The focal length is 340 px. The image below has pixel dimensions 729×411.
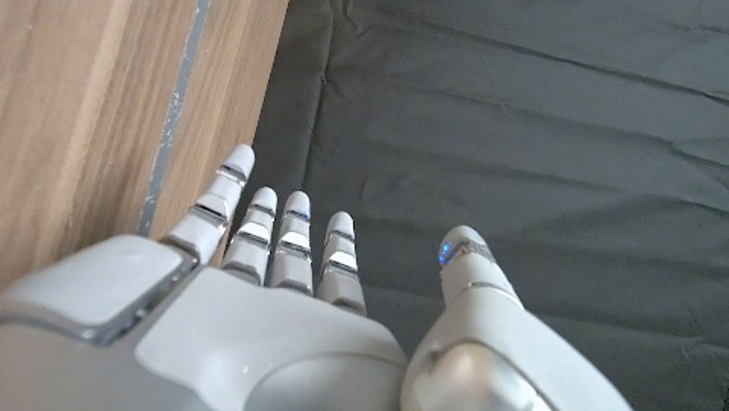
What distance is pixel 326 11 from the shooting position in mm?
509

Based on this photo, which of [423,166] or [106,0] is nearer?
[106,0]

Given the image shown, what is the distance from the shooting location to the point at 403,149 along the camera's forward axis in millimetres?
525

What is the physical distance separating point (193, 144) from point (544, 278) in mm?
537

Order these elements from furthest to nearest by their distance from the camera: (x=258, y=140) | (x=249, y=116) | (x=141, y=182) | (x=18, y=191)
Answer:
1. (x=258, y=140)
2. (x=249, y=116)
3. (x=141, y=182)
4. (x=18, y=191)

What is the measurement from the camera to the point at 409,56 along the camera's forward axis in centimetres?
53.0

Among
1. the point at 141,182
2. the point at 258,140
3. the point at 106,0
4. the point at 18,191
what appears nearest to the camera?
the point at 18,191

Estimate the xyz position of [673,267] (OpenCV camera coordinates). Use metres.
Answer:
(0.487, 0.092, 0.605)

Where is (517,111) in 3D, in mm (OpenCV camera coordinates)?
(232, -134, 560)

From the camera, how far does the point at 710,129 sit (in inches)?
24.25

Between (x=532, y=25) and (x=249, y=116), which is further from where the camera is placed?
(x=532, y=25)

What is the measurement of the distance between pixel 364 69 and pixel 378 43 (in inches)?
1.67

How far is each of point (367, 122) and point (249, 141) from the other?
0.18 metres

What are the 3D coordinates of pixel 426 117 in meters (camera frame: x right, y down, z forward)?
(0.091, -0.124, 0.533)

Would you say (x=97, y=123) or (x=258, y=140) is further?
(x=258, y=140)

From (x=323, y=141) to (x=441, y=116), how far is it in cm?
18.5

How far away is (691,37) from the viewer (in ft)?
2.01

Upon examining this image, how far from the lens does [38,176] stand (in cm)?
11.6

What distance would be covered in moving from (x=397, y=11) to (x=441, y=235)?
0.32 m

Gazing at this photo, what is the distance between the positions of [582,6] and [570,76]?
0.10 meters

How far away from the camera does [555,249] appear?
568 mm

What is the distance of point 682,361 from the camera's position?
0.61m

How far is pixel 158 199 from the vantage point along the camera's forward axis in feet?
0.72
